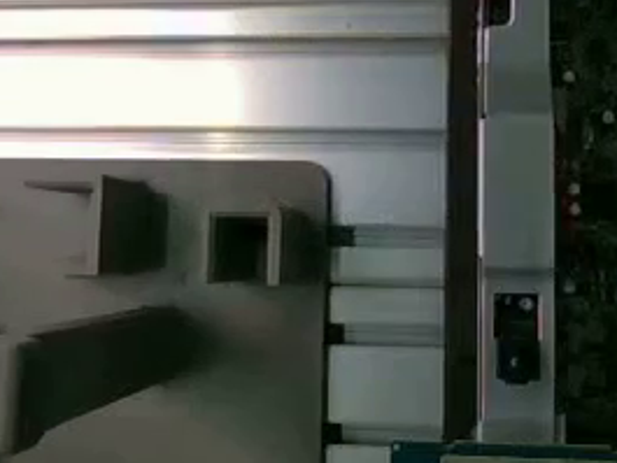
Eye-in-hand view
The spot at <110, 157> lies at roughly 39.9 centimeters from the camera.
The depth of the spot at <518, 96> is 21.0 centimeters.
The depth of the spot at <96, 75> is 40.0 centimeters.
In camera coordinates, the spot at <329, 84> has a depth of 37.7 centimeters.
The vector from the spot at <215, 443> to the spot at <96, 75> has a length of 16.1 centimeters.
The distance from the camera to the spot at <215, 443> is 38.0 centimeters.
